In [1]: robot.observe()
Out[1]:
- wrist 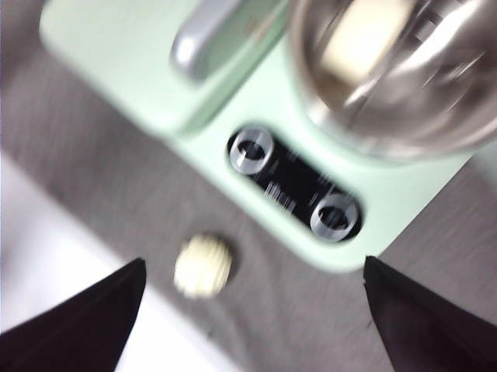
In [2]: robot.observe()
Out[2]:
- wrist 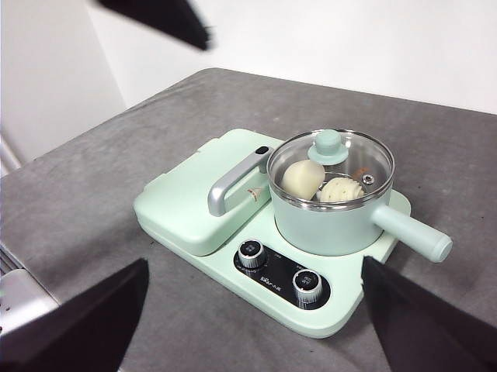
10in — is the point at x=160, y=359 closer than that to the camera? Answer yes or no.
No
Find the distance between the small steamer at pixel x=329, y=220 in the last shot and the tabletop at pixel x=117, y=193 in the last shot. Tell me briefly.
Estimated: 18.3in.
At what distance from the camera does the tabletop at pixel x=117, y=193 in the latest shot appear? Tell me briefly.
Approximately 27.5in.
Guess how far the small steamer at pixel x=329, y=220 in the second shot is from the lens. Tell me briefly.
Around 15.8in.
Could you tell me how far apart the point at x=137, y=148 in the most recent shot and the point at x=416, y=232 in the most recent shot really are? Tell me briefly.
About 25.6in.
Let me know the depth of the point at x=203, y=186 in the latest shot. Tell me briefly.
That's 21.1in.
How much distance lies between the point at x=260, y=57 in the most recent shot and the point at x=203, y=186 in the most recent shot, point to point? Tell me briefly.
Approximately 24.1in.
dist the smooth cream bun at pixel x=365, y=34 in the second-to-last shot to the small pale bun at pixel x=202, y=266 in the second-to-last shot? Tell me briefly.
Just about 9.5in.
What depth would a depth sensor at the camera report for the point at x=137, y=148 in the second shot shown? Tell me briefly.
It's about 32.4in away.
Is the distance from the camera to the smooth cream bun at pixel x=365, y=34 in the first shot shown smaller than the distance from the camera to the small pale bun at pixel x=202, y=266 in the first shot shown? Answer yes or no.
Yes
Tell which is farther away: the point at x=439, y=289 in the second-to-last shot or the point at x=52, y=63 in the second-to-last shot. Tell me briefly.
That would be the point at x=52, y=63 in the second-to-last shot.
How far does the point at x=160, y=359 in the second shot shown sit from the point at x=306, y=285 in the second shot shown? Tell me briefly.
About 8.0in.
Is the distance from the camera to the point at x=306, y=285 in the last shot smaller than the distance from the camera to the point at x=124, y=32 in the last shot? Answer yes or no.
Yes
